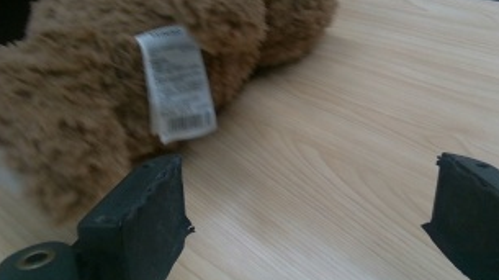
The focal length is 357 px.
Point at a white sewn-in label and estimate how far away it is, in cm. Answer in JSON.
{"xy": [175, 82], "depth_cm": 20.8}
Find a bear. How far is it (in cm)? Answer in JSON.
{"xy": [97, 81], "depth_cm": 19.6}
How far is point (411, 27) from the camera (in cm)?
34.6
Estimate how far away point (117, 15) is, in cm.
20.2
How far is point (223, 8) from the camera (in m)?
0.21
